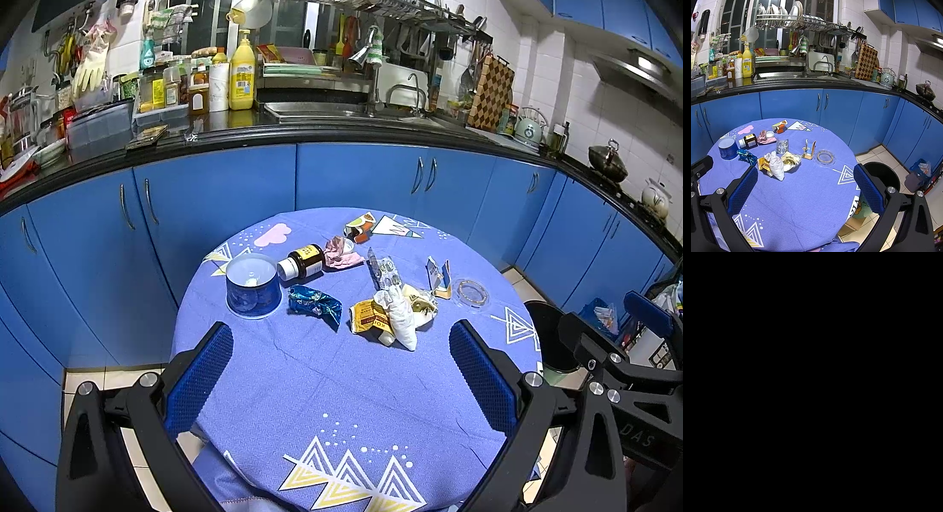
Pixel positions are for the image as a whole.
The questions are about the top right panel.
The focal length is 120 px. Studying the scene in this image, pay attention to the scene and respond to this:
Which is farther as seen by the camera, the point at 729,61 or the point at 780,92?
the point at 729,61

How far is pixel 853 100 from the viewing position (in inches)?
34.17

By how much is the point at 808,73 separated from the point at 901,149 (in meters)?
1.40

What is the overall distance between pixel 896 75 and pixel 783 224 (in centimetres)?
186.0

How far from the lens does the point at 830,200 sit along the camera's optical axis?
0.27 m

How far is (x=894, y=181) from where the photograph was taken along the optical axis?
1.427 feet

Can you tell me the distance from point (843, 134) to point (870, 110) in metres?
0.34

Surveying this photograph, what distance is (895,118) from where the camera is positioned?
1.29m

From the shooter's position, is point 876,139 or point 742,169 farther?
point 876,139

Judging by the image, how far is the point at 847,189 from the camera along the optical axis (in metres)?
0.31

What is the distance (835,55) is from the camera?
112.2 cm

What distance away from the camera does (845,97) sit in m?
0.82

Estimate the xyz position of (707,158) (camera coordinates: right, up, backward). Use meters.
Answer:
(-0.131, -0.037, -0.095)

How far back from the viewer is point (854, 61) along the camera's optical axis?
4.028 ft

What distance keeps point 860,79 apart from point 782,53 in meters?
0.91

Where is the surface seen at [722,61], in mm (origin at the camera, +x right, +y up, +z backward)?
(-752, 557, -642)

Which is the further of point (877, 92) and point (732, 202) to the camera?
point (877, 92)

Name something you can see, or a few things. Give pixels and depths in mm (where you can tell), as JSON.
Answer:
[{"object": "torn carton", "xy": [809, 149], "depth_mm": 438}, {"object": "yellow packet", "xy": [763, 163], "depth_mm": 319}, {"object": "clear lid", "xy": [825, 156]}, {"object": "blue tub", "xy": [727, 148], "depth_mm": 308}, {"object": "black bin", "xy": [881, 177]}, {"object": "blue foil wrapper", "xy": [747, 156], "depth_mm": 330}]
